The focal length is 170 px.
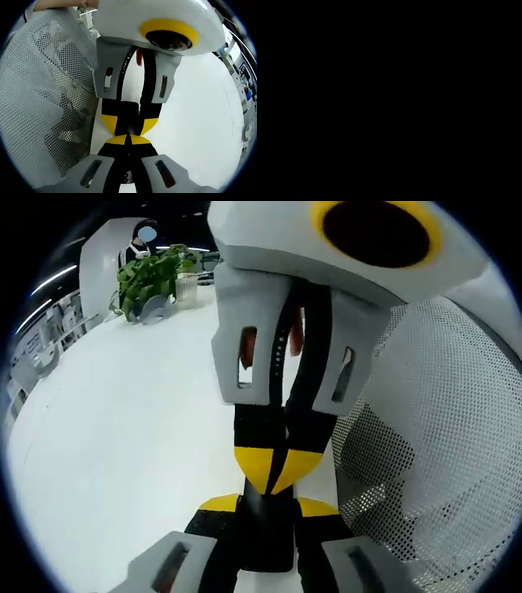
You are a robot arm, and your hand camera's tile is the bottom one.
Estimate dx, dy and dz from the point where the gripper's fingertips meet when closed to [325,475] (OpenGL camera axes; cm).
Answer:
(5.4, -1.0, -2.1)

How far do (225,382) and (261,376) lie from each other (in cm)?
1.7

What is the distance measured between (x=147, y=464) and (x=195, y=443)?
5.6 cm

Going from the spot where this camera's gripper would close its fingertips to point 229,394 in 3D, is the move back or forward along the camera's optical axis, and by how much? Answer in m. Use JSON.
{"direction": "back", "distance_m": 0.043}

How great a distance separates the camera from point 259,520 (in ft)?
0.32

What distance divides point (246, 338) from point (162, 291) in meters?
0.61

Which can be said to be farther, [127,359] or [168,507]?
[127,359]

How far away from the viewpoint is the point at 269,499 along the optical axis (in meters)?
0.11

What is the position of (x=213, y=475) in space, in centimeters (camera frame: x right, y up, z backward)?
(-4.9, -5.8, -13.6)

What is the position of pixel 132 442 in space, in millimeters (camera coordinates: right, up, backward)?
(-150, -36, -142)

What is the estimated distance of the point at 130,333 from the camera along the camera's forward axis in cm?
34.9

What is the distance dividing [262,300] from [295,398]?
5.2 centimetres

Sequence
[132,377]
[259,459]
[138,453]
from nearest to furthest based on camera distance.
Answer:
[259,459] → [138,453] → [132,377]

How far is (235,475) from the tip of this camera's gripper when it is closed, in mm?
31

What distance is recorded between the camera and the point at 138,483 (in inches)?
4.53

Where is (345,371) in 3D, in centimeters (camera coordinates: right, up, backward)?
(4.0, 2.0, -8.2)

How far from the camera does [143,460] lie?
0.13 meters

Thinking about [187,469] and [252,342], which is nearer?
[252,342]

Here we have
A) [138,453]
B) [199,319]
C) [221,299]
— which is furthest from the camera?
[199,319]

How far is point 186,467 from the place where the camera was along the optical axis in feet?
0.45

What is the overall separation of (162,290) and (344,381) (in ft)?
2.13

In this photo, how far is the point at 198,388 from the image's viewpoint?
210 millimetres

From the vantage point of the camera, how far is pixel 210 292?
2.594 feet

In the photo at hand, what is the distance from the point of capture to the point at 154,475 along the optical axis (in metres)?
0.13

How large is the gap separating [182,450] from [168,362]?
7.00 inches

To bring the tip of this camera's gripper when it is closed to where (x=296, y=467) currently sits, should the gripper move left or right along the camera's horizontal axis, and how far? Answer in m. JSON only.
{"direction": "right", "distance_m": 0.020}

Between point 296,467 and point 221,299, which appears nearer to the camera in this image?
point 221,299
